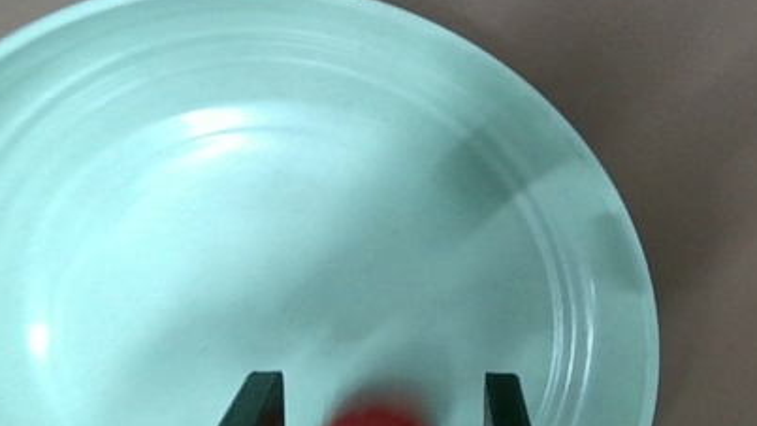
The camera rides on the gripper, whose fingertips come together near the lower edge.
Prompt: The plate @ 185,185 sits on which side of the fingers, left or right? Tell me briefly.
Response: Left, no doubt.

Prompt: To aim at the plate @ 185,185, must I shift up or down in what my camera sees? Tell me briefly.
Response: In the picture, up.

